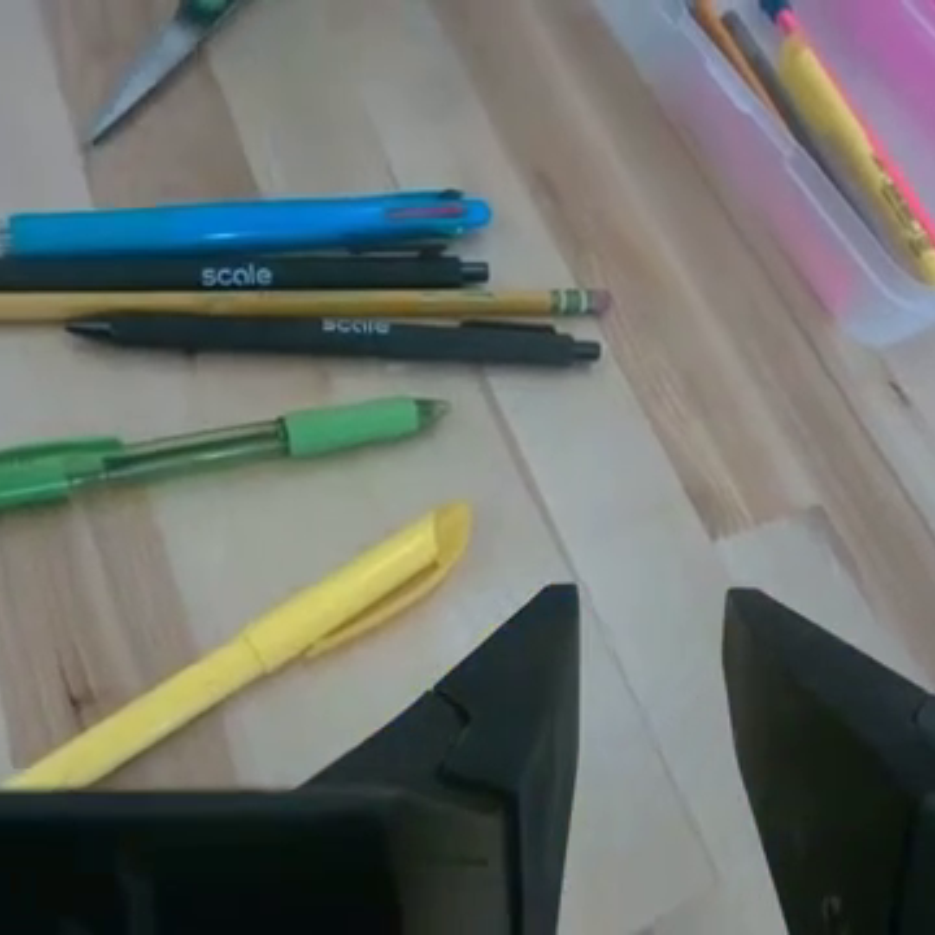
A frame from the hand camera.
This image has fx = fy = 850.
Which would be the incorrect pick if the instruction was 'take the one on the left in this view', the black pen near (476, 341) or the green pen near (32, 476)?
The black pen
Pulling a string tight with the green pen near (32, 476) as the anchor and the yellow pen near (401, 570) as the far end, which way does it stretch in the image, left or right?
Right
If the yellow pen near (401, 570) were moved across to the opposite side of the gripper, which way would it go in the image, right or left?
Right
